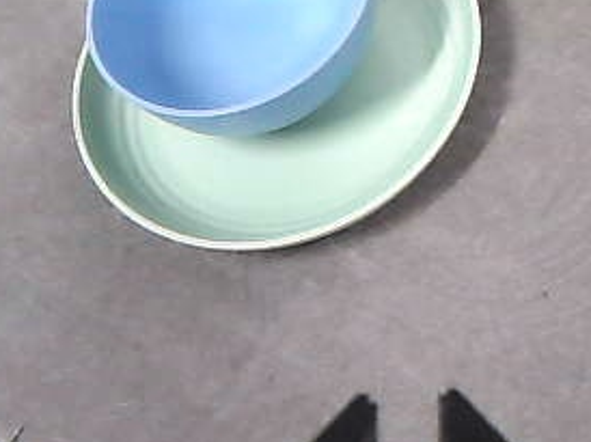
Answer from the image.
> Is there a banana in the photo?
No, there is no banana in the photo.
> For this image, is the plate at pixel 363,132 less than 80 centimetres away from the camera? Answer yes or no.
Yes.
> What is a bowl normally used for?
A bowl is normally used for holding or serving food such as soup or cereal.
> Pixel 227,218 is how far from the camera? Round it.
45 centimetres.
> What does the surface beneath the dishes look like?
It is a plain, flat, greyish surface.
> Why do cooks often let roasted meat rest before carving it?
Resting helps the meat keep its juices when it is cut.
